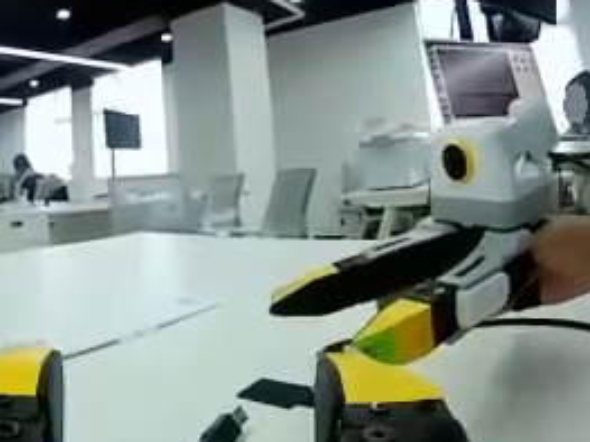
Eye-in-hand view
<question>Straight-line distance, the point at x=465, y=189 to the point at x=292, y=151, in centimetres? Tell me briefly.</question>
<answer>Going straight from the point at x=465, y=189 to the point at x=292, y=151 covers 524 cm.</answer>
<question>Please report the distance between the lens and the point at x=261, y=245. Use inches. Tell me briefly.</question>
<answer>Measured from the camera, the point at x=261, y=245 is 39 in away.</answer>
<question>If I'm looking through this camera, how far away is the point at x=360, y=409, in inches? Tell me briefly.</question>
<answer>The range from the camera to the point at x=360, y=409 is 4 in.</answer>
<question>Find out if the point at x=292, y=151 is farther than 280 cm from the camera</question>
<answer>yes</answer>
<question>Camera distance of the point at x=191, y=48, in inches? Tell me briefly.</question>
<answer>Measured from the camera, the point at x=191, y=48 is 184 in away.</answer>
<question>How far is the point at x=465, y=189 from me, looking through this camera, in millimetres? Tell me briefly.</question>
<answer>The distance between the lens and the point at x=465, y=189 is 285 mm.</answer>
